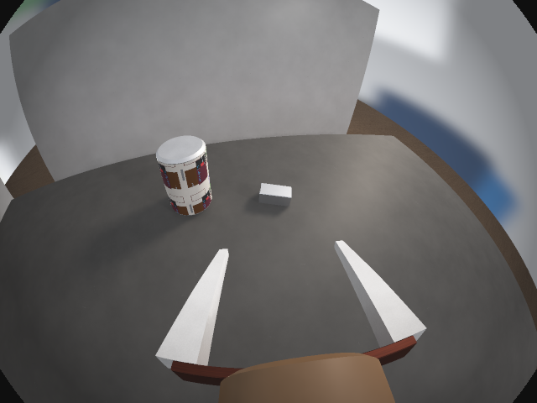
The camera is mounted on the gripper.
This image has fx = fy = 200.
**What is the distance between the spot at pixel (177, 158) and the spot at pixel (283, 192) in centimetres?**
17.9

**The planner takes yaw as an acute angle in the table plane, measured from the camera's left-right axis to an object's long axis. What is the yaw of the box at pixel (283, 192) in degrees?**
5

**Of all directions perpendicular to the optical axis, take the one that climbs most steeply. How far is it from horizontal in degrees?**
44

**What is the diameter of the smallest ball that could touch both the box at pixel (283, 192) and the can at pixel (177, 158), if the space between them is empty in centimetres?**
8.2

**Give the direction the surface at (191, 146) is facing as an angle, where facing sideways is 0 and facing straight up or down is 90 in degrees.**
90

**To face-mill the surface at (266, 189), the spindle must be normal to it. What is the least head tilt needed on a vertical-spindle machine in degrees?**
1

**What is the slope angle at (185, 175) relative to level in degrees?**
90

